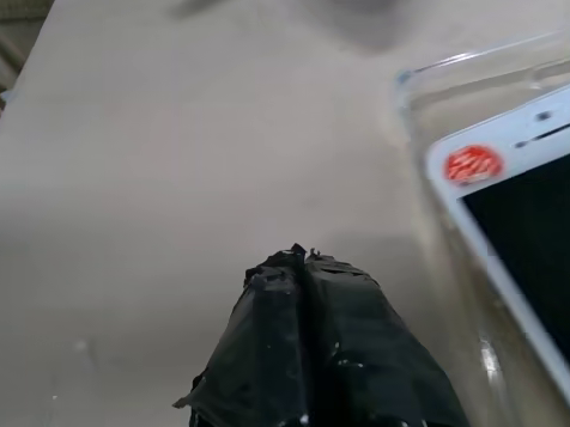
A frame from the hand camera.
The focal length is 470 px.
how far away is the case at x=473, y=83 from the camera in this shot
Reply in plain English.
From the look of it, the case at x=473, y=83 is 0.132 m from the camera.
What's nearer the camera in this picture, the surface at x=507, y=178 or the surface at x=329, y=370? Reply in plain English.
Of the surface at x=507, y=178 and the surface at x=329, y=370, the shallower in depth is the surface at x=329, y=370.
Please give distance of the surface at x=90, y=318 from the case at x=473, y=83. Reply in plain English.
A string stretched from the surface at x=90, y=318 to the case at x=473, y=83 would measure 0.120 m.
Let me know the depth of the surface at x=229, y=169. Reply in plain English.
The image puts the surface at x=229, y=169 at a depth of 0.136 m.
In this picture, how far from the camera is the surface at x=90, y=318? Reply in plain English.
From the look of it, the surface at x=90, y=318 is 0.119 m from the camera.
